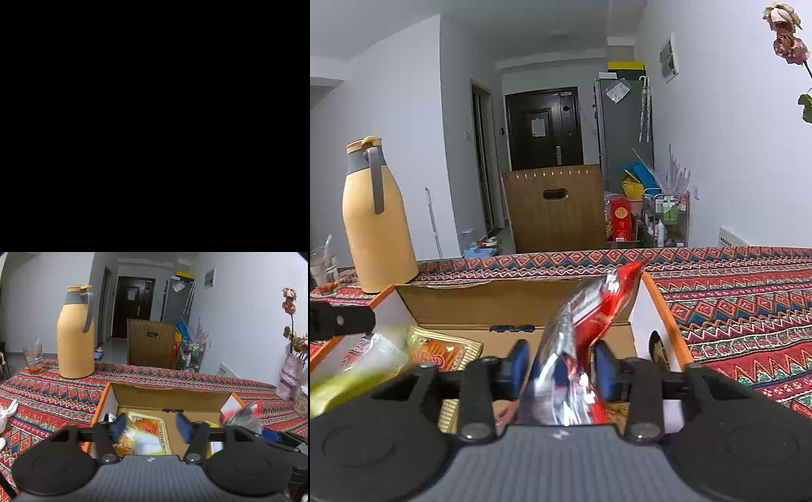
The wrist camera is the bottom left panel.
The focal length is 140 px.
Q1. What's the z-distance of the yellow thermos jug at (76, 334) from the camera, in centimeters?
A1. 38.4

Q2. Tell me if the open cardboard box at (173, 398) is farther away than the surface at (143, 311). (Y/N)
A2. N

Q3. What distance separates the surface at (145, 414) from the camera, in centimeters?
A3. 34.3

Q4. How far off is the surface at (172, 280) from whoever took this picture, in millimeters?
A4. 2388

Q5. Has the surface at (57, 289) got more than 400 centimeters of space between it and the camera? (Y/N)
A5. N

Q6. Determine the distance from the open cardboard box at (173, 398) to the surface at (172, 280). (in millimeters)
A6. 2944

